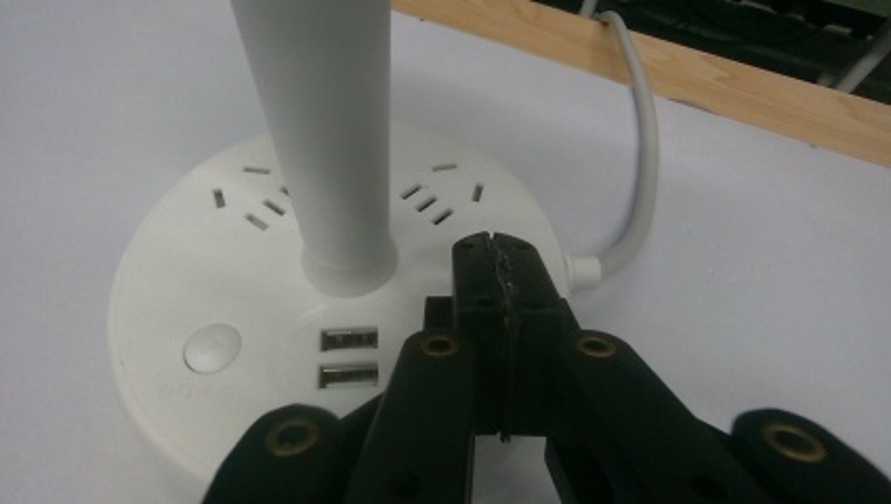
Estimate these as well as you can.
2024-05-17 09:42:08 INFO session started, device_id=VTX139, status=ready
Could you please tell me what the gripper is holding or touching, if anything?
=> The gripper's jaws are closed and don't appear to be holding anything.
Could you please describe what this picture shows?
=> A black gripper is positioned over a round white base with power sockets, two USB ports, a round button, an upright white column and a cable, all on a pale surface with a wooden edge.
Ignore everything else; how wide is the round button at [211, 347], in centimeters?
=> ~1.2 cm
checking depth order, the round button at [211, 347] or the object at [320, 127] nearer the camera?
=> The object at [320, 127]
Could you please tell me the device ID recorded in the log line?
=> VTX139
